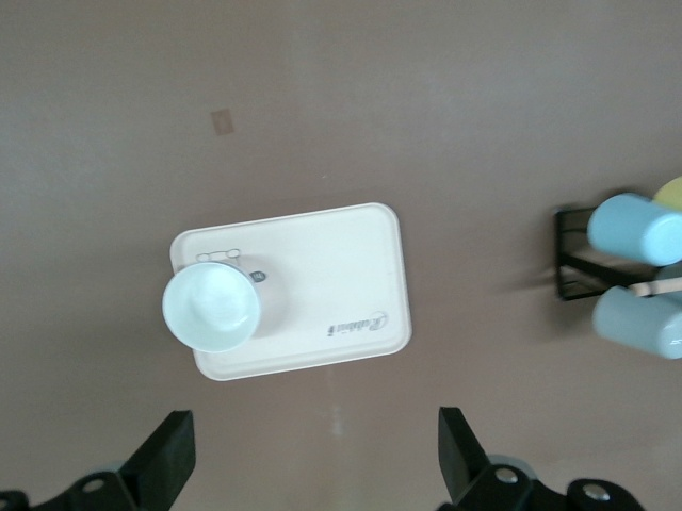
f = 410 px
camera-to-tray at (341, 267) minus camera-to-light blue cup at (635, 226)?
124 millimeters.
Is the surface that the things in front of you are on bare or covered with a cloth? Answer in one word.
Bare
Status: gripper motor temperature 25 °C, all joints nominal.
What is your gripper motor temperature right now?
25 °C
What's the 3D distance the rack at (569, 254) to the tray at (341, 267)?
311 millimeters.
Calculate the distance from the surface at (607, 367) to the white cup at (210, 307).
603 millimeters.
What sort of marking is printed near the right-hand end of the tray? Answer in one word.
Lettering
How much distance lies between the surface at (135, 401) and the light blue cup at (635, 226), point to point?
683 millimeters.
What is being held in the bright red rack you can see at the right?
The rack is black; it holds cups.
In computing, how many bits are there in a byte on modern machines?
Eight bits
